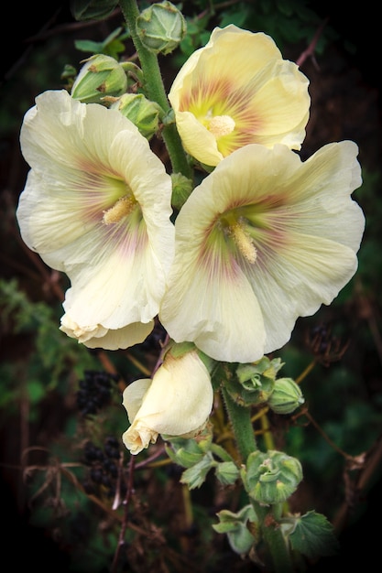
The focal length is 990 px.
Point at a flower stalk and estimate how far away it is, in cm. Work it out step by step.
Pixel: (260, 511)
Edges: (223, 388), (284, 571)
Size in the image = √((284 - 223)² + (571 - 388)²) = 193 px
True size ≈ 8.0 cm
Depth = focal length · true size / size in the image = 990 · 8.0 / 193 = 41.0 cm
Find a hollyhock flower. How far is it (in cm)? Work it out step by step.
Pixel: (97, 217)
Edges: (64, 91), (130, 345)
Size in the image = √((130 - 64)² + (345 - 91)²) = 262 px
True size ≈ 10.0 cm
Depth = focal length · true size / size in the image = 990 · 10.0 / 262 = 37.8 cm
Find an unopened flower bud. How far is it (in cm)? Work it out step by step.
Pixel: (271, 476)
Edges: (243, 480), (301, 472)
Size in the image = √((301 - 243)² + (480 - 472)²) = 59 px
True size ≈ 2.4 cm
Depth = focal length · true size / size in the image = 990 · 2.4 / 59 = 40.3 cm
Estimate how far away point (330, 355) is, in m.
0.480
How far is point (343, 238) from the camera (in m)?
0.377
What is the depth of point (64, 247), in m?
0.395
